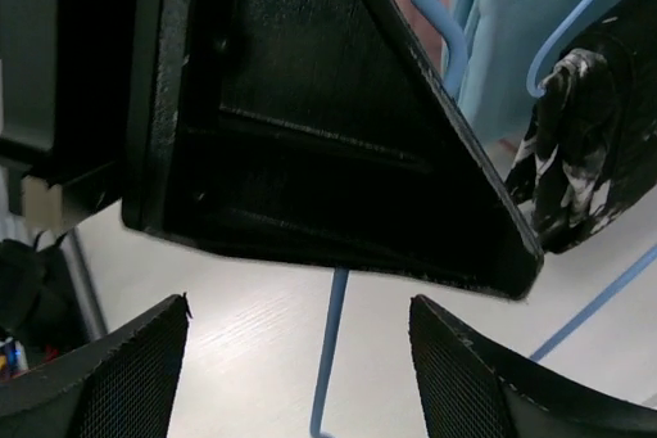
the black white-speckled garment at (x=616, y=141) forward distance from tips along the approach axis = 146mm.
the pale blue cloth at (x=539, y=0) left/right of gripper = Right.
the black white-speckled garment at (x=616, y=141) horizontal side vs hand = Right.
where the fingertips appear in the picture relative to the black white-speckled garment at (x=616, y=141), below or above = Below.
